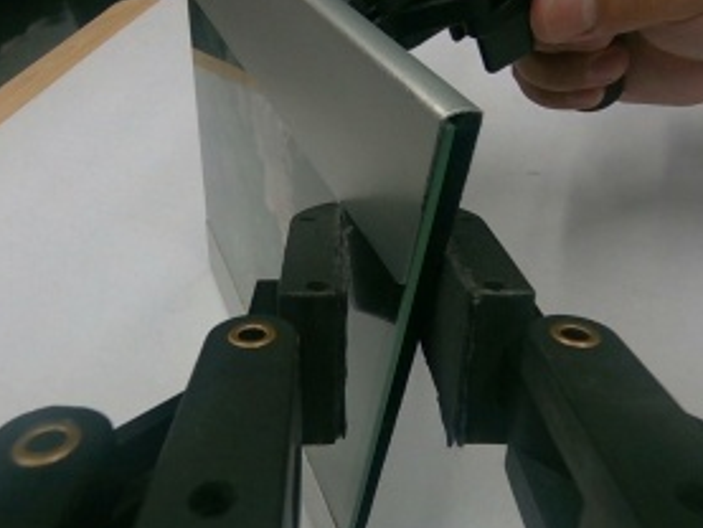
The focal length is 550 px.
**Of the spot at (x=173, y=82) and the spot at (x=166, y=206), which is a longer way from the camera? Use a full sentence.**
Comparing how far the spot at (x=173, y=82) and the spot at (x=166, y=206) are from the camera, the farther is the spot at (x=173, y=82).

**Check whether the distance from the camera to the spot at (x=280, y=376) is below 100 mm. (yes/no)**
Yes

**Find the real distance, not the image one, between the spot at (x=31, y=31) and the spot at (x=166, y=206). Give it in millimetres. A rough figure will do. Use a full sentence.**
Taking depth into account, the spot at (x=31, y=31) and the spot at (x=166, y=206) are 2037 mm apart.

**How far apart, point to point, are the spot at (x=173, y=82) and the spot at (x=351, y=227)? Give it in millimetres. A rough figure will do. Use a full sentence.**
The 3D distance between the spot at (x=173, y=82) and the spot at (x=351, y=227) comes to 365 mm.

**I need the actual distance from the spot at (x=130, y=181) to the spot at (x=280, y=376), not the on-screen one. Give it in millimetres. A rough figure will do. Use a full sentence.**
The spot at (x=130, y=181) and the spot at (x=280, y=376) sit about 301 mm from each other.

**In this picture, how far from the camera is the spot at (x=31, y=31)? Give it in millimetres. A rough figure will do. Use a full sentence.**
The distance from the camera to the spot at (x=31, y=31) is 1909 mm.

